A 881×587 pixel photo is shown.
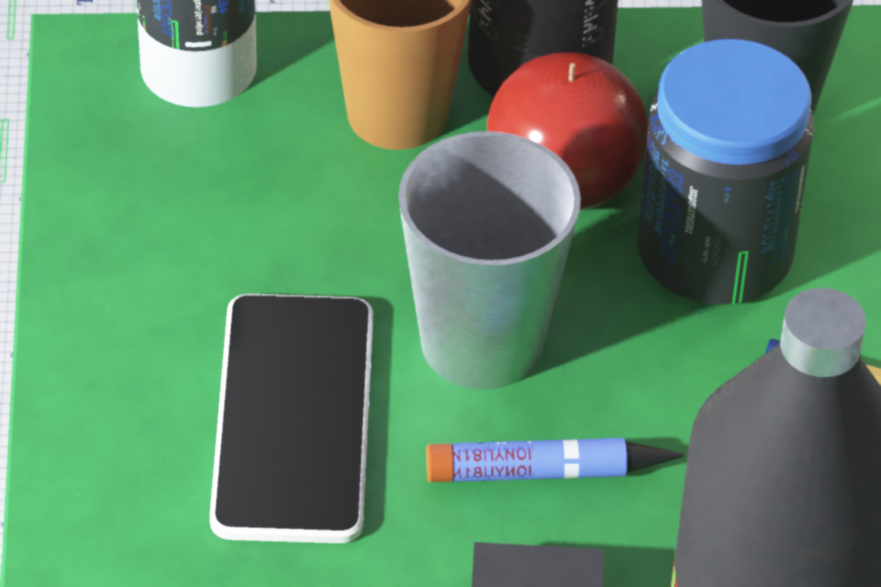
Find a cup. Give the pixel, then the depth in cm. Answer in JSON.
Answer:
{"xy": [489, 220], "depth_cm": 164.5}

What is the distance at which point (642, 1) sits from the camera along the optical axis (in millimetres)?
3026

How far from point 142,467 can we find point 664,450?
0.803 feet

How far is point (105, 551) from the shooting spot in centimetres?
157.6

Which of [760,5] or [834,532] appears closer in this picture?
[834,532]

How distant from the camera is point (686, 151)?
63.51 inches

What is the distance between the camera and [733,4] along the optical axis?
1.76 m

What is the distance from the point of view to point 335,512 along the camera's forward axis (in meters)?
1.58

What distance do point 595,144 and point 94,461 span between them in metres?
0.29

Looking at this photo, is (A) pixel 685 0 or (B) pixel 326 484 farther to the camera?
(A) pixel 685 0

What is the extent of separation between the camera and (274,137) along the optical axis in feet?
5.74

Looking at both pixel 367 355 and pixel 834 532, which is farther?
pixel 367 355

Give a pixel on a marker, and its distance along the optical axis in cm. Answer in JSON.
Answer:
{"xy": [540, 459], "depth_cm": 159.7}

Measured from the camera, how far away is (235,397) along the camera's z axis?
1.63 meters

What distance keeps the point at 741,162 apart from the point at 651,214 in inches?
2.85

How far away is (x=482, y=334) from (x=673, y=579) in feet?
0.81

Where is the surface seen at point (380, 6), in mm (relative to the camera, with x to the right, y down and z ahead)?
(-31, -146, 1743)

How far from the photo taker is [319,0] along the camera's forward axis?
3017 millimetres

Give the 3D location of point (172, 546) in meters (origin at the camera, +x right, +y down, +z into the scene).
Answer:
(-0.123, 0.116, 1.579)
